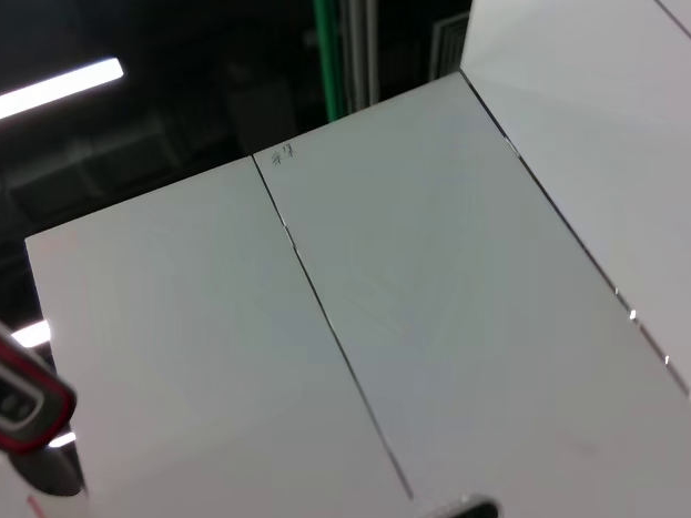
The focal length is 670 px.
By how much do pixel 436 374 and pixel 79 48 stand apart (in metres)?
1.950

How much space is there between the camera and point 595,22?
802 mm

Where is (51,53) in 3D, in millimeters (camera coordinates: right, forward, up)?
(-995, 2305, 696)

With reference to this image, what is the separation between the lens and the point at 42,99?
7.780 feet

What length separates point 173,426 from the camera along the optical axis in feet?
2.990

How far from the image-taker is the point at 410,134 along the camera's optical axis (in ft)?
3.599

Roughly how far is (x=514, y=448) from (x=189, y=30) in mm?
1994

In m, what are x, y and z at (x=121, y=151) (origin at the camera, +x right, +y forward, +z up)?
(-0.893, 2.701, 0.429)

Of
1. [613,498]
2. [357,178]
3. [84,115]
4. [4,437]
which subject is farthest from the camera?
[84,115]

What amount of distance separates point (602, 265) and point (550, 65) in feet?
0.945

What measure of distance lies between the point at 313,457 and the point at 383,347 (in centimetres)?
17.4

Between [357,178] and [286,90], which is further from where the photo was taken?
[286,90]

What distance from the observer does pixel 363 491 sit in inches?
33.52

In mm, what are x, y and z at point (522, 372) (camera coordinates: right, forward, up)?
(238, 901, -152)

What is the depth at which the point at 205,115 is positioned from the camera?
2691mm

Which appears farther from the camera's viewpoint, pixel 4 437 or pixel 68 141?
pixel 68 141

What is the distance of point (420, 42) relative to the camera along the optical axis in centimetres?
259.9

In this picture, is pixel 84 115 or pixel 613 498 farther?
pixel 84 115

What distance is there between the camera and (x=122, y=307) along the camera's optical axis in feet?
3.277

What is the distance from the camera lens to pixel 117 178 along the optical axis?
2794mm

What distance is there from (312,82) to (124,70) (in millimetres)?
711

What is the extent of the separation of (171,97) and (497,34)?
1.827m

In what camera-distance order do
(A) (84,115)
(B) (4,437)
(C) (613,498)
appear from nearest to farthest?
(B) (4,437) < (C) (613,498) < (A) (84,115)
